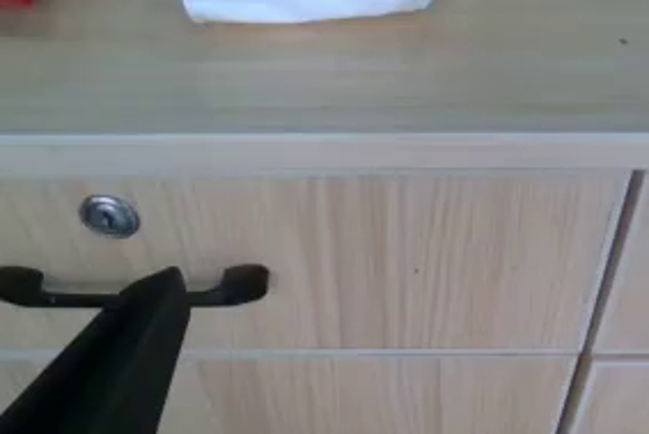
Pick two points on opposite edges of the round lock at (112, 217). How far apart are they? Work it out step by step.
Real size ≈ 2.6 cm
Edge pixels: (79, 217), (138, 217)
Size in the image = 138 − 79 = 59 px
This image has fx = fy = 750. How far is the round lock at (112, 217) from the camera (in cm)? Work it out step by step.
Depth = focal length × real size ÷ size in the image = 750 × 2.6 ÷ 59 = 33.1 cm
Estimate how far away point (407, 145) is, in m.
0.303
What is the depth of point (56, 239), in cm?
34.4
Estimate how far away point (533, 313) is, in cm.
41.7
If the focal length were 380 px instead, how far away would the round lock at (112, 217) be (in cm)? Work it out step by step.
Depth = focal length × real size ÷ size in the image = 380 × 2.6 ÷ 59 = 16.7 cm
